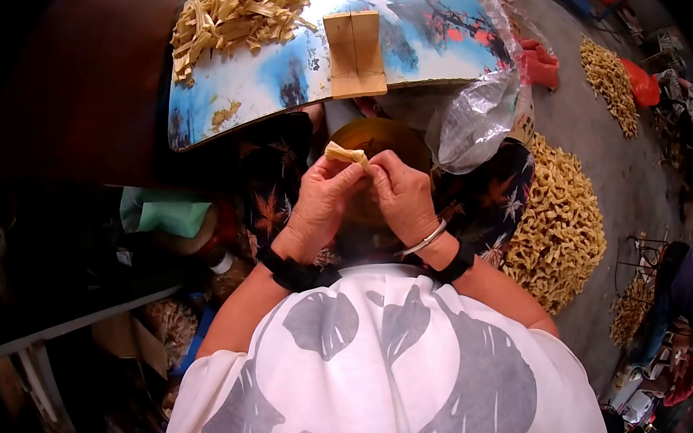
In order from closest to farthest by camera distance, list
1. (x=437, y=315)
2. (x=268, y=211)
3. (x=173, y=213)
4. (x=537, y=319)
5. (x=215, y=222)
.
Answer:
(x=437, y=315)
(x=537, y=319)
(x=268, y=211)
(x=173, y=213)
(x=215, y=222)

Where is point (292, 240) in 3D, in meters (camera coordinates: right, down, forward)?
(-0.065, 0.028, 0.301)

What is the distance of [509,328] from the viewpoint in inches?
7.43

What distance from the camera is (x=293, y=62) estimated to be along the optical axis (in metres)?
0.329

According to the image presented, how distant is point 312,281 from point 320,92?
258mm

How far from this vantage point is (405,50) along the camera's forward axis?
1.042 ft

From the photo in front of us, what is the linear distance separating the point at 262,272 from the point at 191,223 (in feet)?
1.561

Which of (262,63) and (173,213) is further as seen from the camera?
(173,213)

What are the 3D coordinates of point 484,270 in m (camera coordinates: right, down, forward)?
(0.172, 0.064, 0.279)

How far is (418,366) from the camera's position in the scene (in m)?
0.162

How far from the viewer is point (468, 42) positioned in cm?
30.9

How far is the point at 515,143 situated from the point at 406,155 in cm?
35.4

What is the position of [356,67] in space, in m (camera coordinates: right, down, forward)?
(0.012, -0.206, 0.308)

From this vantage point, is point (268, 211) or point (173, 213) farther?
point (173, 213)

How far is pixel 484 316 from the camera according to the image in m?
0.210

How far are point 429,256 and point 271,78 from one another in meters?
0.335

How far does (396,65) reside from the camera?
0.319 metres

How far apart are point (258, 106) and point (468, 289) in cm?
37.8

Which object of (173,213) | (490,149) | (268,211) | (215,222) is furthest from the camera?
(215,222)

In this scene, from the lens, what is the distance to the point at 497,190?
389 mm

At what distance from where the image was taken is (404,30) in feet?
1.045

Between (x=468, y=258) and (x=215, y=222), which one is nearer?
(x=468, y=258)

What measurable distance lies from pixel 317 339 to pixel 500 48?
491mm
